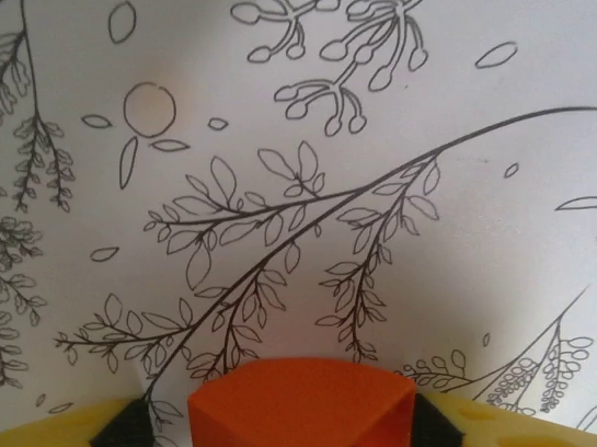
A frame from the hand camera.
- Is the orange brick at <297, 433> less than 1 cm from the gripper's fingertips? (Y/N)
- N
